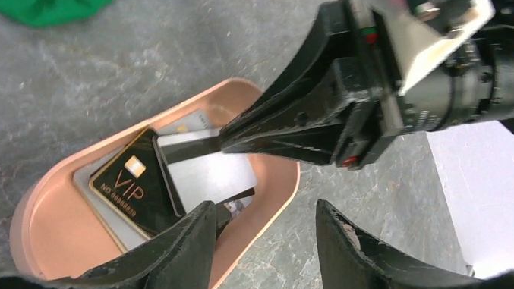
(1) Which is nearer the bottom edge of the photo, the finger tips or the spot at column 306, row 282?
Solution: the spot at column 306, row 282
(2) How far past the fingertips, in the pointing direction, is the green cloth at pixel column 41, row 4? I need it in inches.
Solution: 4 inches
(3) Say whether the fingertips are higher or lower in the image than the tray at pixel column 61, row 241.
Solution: higher
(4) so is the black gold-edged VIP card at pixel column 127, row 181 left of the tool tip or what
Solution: yes
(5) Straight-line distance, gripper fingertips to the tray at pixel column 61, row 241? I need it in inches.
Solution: 4 inches
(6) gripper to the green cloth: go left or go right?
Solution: left
